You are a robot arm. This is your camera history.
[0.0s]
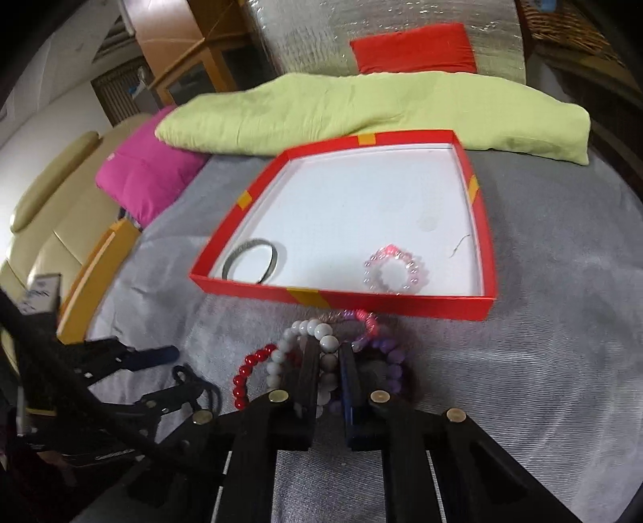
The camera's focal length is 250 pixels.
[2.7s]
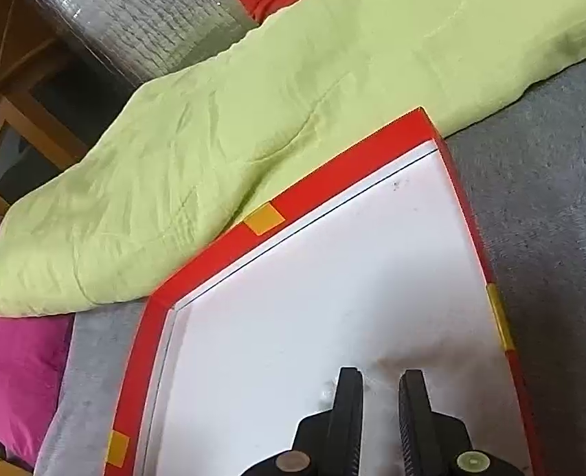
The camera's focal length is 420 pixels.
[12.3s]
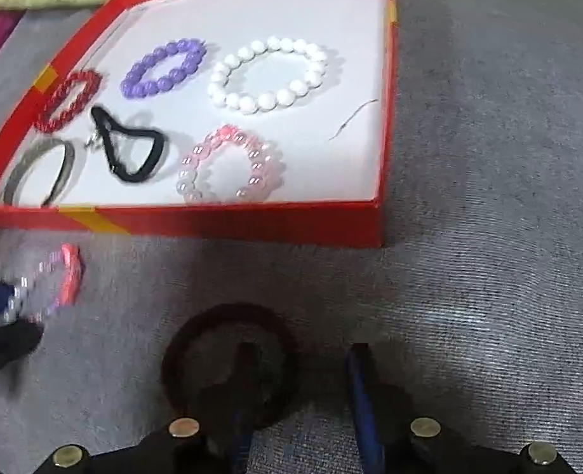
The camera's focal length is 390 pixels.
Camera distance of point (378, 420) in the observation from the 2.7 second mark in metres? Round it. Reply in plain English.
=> From where the picture was taken, point (378, 420) in the observation from the 2.7 second mark is about 0.15 m away.
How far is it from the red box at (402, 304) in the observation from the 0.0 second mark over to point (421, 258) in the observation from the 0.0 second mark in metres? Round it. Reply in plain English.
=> The distance separating the red box at (402, 304) in the observation from the 0.0 second mark and point (421, 258) in the observation from the 0.0 second mark is roughly 0.05 m.
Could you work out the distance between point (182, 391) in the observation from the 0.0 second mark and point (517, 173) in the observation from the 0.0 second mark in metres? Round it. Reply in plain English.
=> As the crow flies, point (182, 391) in the observation from the 0.0 second mark to point (517, 173) in the observation from the 0.0 second mark is 0.43 m.
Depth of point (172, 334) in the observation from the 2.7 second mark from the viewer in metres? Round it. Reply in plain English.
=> Point (172, 334) in the observation from the 2.7 second mark is at a depth of 0.33 m.
